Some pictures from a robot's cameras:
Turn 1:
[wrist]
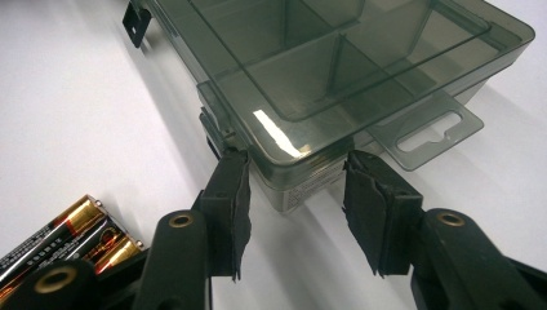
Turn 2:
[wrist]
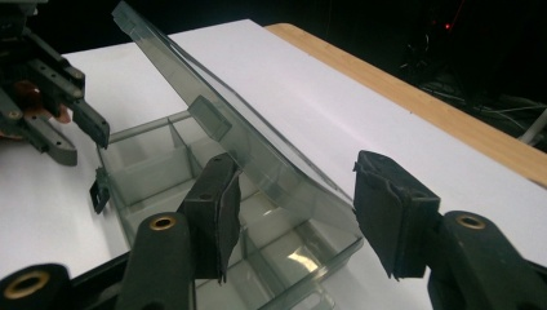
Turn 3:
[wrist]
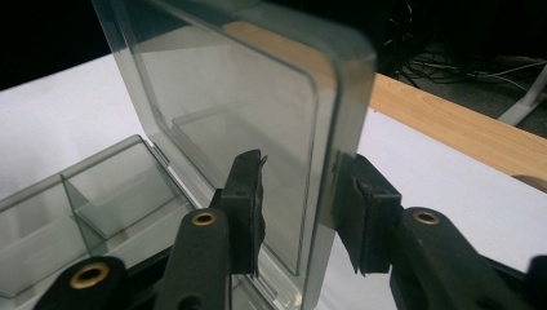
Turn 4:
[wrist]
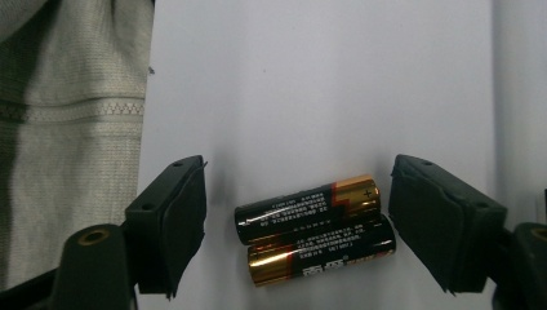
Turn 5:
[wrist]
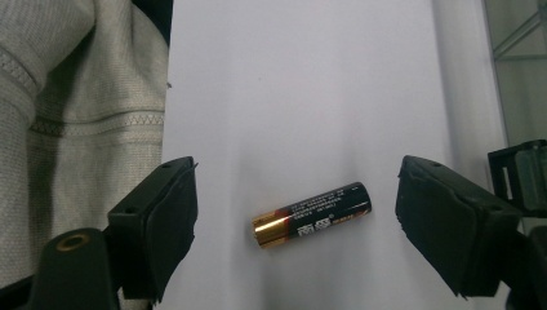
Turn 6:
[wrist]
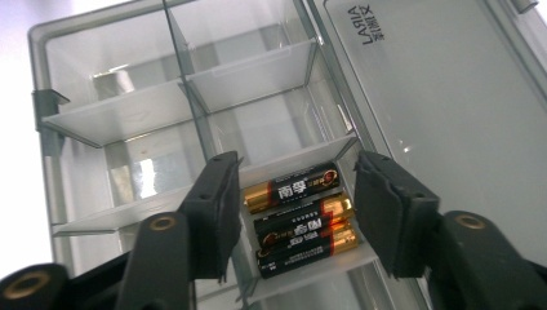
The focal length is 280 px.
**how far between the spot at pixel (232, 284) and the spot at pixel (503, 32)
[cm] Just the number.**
22

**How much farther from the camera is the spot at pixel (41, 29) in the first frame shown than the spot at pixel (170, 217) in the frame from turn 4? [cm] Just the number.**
14

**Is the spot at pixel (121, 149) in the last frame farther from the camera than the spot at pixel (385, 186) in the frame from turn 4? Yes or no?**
Yes

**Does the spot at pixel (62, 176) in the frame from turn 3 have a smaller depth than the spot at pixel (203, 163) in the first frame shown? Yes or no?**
No

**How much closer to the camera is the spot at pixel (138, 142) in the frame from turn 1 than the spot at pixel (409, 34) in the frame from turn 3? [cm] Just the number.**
139

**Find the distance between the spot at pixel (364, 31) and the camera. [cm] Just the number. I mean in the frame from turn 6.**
16

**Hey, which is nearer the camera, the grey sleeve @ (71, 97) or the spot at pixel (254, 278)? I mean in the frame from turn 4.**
spot at pixel (254, 278)

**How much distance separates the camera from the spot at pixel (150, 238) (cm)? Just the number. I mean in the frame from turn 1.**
12

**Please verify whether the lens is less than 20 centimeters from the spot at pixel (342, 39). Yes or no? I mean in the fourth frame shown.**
Yes

